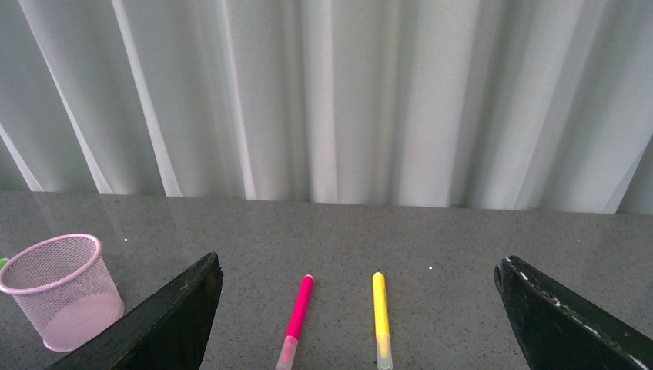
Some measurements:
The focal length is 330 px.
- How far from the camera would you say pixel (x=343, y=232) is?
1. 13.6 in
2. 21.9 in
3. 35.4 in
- 2
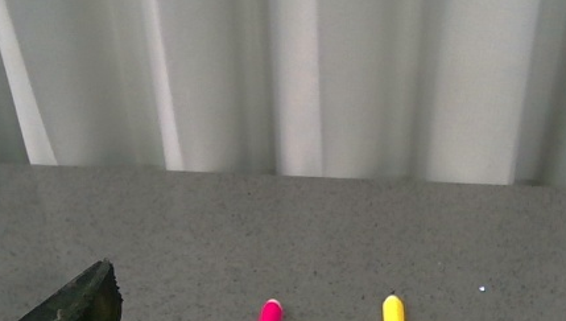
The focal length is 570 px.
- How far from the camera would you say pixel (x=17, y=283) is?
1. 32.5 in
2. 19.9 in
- 2
